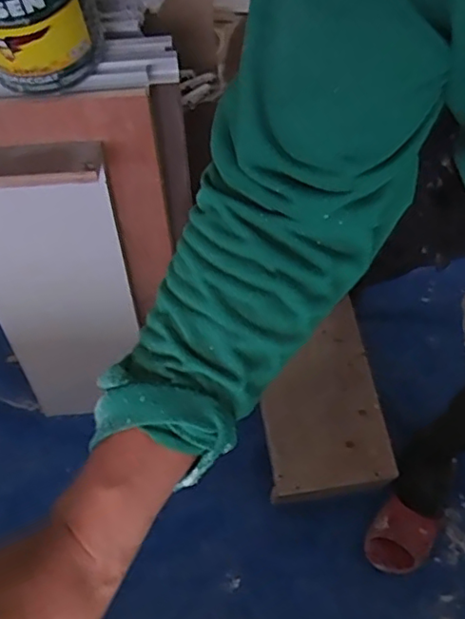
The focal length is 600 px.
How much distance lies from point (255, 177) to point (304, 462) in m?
0.91

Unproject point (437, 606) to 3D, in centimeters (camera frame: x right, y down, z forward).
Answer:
(39.4, 56.9, 119.8)

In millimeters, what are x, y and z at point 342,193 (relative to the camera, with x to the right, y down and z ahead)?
(61, -64, 329)

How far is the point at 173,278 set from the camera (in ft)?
1.19

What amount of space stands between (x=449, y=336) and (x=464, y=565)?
50.5 cm

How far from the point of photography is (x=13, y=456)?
1331 millimetres

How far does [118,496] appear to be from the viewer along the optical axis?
0.33m

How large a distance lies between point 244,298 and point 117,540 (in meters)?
0.15

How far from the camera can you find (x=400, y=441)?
1.41 meters

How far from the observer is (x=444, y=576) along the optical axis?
1.22 metres

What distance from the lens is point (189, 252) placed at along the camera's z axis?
35.8 centimetres

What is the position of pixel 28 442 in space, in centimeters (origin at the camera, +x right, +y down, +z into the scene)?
(-45.6, 29.5, 134.3)

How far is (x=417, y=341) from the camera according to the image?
145.5cm

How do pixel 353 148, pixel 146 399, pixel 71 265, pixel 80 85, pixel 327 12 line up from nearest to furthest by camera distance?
1. pixel 327 12
2. pixel 353 148
3. pixel 146 399
4. pixel 80 85
5. pixel 71 265

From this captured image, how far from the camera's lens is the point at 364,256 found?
1.285 ft

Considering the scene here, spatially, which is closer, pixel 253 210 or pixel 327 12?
pixel 327 12

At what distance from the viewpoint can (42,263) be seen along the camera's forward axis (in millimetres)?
1021

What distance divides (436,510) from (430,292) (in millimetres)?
514

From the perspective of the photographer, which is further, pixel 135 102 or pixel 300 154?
pixel 135 102

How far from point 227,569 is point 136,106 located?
35.36 inches

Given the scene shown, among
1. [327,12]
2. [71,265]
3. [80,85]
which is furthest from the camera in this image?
[71,265]

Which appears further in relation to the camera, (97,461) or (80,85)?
(80,85)

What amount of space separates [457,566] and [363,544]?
19.2 centimetres
